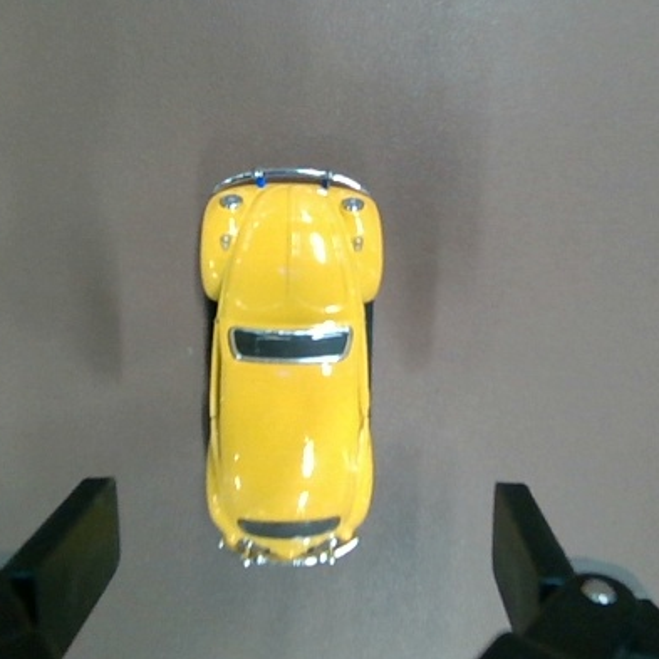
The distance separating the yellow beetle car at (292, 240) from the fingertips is 6.5 cm.
